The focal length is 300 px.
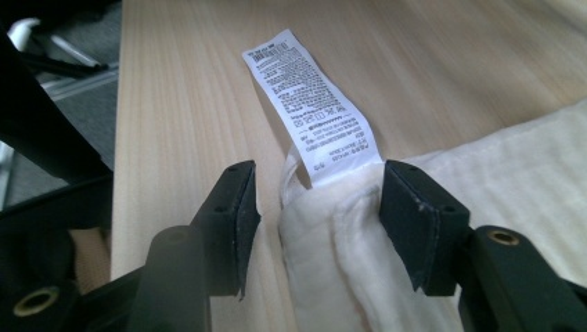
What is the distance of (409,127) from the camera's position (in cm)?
12.6

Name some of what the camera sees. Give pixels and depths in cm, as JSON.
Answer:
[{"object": "white towel", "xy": [360, 275], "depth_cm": 10.2}]

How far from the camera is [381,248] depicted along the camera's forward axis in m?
0.11

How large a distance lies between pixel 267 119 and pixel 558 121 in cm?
11.8

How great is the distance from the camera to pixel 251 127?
0.451ft

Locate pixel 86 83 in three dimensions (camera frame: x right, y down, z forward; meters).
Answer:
(-0.821, -0.326, 1.188)

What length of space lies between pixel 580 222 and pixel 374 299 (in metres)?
0.07

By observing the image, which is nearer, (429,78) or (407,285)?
(407,285)

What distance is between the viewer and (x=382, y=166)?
119 millimetres

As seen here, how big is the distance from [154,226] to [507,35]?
0.18m

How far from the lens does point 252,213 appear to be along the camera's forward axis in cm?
9.0

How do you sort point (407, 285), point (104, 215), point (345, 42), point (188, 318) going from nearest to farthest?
point (188, 318), point (407, 285), point (345, 42), point (104, 215)

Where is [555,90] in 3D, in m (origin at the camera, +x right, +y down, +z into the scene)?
(0.109, -0.031, 0.123)

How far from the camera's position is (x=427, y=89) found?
0.13 meters

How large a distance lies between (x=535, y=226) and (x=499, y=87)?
61 millimetres

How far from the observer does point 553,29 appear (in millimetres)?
138

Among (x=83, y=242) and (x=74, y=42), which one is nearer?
(x=83, y=242)

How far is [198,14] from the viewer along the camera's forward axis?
7.20 inches
